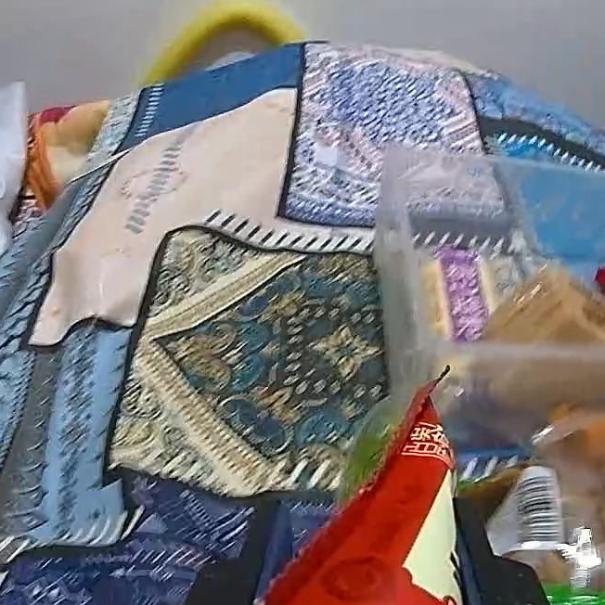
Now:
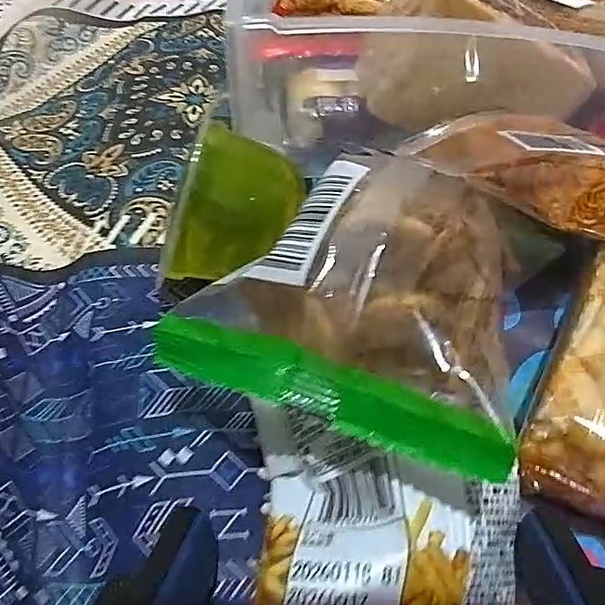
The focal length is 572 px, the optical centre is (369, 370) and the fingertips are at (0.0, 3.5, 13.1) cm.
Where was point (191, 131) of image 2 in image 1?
[347, 384]
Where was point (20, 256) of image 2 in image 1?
[208, 479]
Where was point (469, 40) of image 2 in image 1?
[584, 361]
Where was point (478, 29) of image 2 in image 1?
[592, 352]
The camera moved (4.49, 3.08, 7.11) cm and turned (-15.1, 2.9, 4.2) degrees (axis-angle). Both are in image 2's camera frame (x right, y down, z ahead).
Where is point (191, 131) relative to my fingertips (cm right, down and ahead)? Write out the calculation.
In image 1: (347, 384)
Lens distortion: too large to triangulate
Estimated depth ≈ 21.2 cm
Right of the camera ≈ -7.3 cm
Down from the camera ≈ -9.8 cm
Offset = (right, down, depth) - fingertips = (-7.3, -9.8, 21.2) - (0.0, 3.5, 13.1) = (-7.3, -13.3, 8.1) cm
Is that point where the fingertips would close? no
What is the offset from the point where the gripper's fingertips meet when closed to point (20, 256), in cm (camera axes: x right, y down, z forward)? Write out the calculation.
In image 1: (208, 479)
Lens distortion: too large to triangulate
Estimated depth ≈ 17.8 cm
Right of the camera ≈ -12.8 cm
Down from the camera ≈ -4.2 cm
Offset = (right, down, depth) - fingertips = (-12.8, -4.2, 17.8) - (0.0, 3.5, 13.1) = (-12.8, -7.7, 4.7) cm
Is that point where the fingertips would close? no
